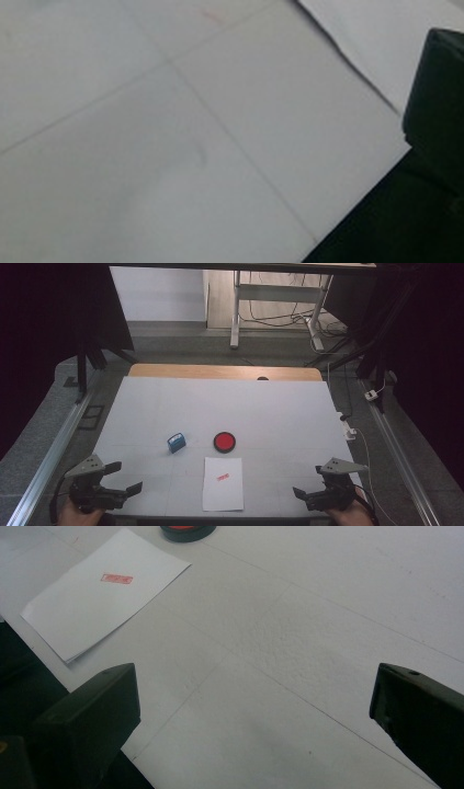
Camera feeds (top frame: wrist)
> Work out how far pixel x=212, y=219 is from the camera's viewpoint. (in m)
0.192 m
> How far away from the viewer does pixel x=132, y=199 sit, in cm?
18.1 cm
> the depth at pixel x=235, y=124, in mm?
217 mm
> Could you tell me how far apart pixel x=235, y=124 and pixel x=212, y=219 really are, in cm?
4.8 cm
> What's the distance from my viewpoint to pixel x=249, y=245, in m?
0.194 m
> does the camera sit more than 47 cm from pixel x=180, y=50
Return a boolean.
False
